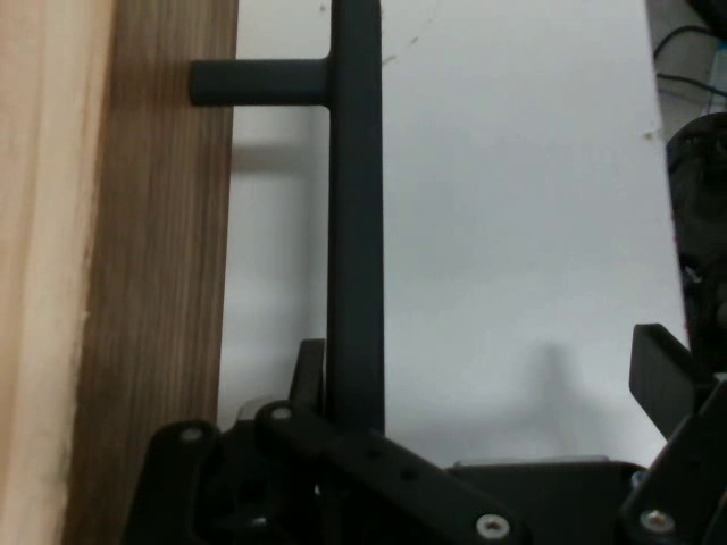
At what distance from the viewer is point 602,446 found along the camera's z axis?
0.741ft

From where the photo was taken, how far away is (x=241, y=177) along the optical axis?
256 mm

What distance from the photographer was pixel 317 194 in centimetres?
25.3

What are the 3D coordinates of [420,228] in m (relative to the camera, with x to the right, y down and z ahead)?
(0.021, -0.016, 0.250)

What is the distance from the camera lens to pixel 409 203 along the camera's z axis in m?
0.25

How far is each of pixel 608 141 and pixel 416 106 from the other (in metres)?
0.07

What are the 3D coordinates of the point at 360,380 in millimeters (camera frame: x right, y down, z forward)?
(-1, 24, 153)

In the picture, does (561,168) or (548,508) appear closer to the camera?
(548,508)

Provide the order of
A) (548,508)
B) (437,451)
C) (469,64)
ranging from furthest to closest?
(469,64) → (437,451) → (548,508)

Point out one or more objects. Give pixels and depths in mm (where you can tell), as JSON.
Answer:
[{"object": "black bar handle", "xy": [354, 227], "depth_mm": 164}, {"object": "drawer", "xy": [159, 250]}]

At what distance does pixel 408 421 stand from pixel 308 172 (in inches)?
3.86

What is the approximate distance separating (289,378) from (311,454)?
11.6 cm

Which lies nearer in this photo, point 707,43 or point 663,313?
point 663,313

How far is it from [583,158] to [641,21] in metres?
0.06

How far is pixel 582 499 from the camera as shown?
0.356 ft

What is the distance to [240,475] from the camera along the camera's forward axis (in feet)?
0.42

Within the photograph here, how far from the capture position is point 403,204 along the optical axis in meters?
0.25

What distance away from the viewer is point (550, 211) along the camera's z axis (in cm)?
24.9
